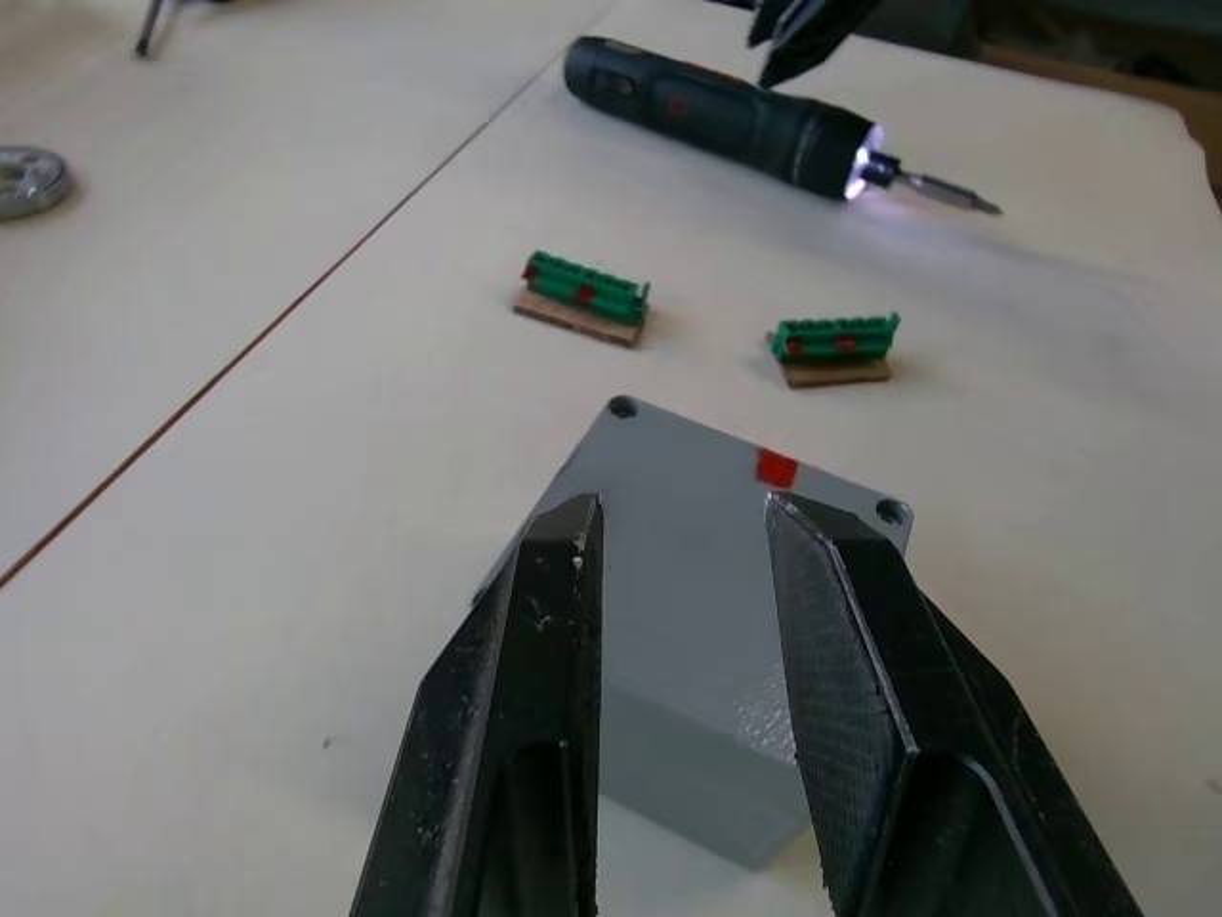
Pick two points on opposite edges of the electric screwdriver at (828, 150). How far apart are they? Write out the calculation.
True span: about 24.0 cm
Endpoints: (570, 51), (994, 215)
Span in pixels = sqrt((994 - 570)^2 + (215 - 51)^2) = 455 px
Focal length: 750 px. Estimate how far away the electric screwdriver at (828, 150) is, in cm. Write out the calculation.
Depth = focal length * true span / span in pixels = 750 * 24.0 / 455 = 39.6 cm
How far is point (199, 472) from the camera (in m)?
0.226
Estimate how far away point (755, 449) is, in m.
0.179
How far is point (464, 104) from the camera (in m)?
0.408
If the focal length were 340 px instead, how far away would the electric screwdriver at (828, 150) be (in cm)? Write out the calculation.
Depth = focal length * true span / span in pixels = 340 * 24.0 / 455 = 17.9 cm
